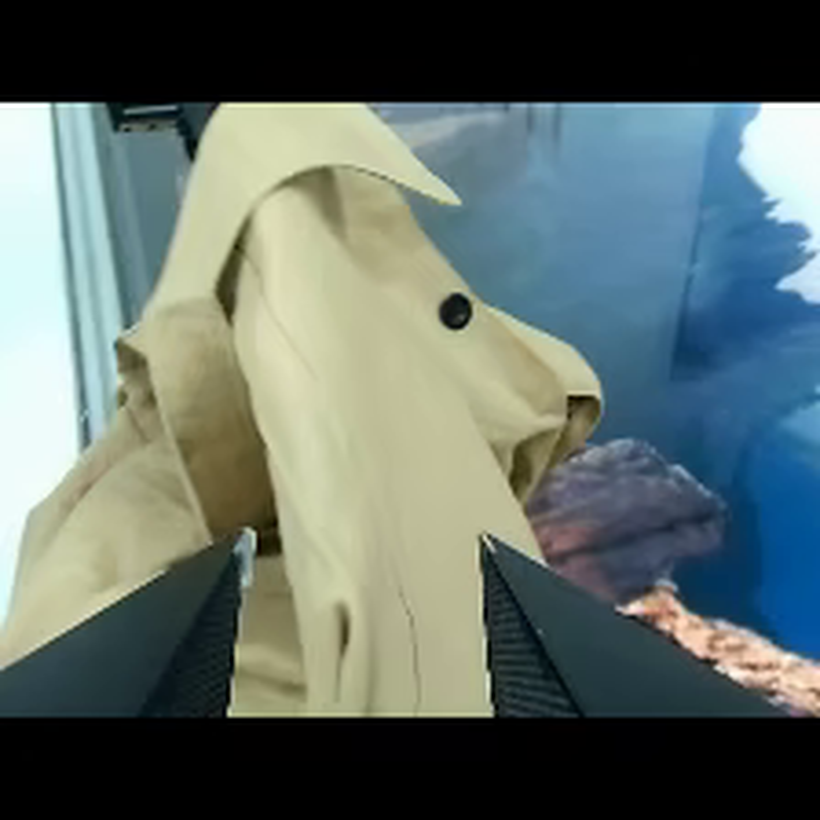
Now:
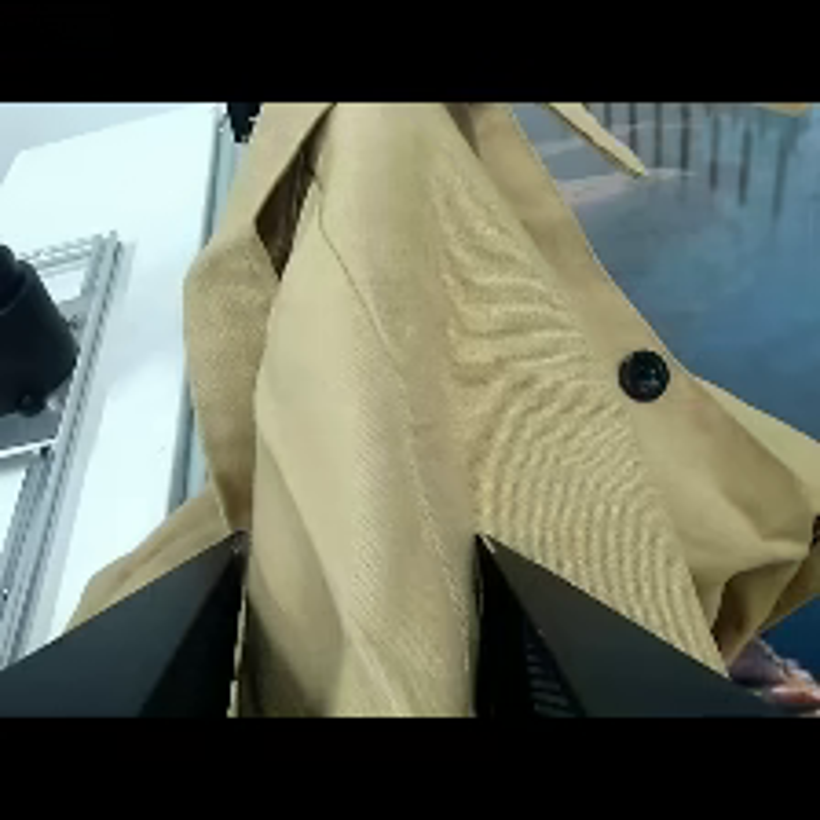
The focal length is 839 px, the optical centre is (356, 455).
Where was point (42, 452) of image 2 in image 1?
out of view
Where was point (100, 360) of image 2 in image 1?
out of view
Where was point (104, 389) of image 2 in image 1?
out of view
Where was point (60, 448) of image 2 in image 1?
out of view
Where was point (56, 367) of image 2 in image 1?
out of view
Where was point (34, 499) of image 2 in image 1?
out of view
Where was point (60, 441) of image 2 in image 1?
out of view
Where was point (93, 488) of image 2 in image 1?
out of view
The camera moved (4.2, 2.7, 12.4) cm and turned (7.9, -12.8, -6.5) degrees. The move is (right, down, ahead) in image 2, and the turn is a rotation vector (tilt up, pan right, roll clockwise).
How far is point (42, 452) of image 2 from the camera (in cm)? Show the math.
Match in image 1: out of view, so can't triangulate
Depth ≈ 58.3 cm
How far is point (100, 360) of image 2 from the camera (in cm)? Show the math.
Match in image 1: out of view, so can't triangulate
Depth ≈ 64.9 cm
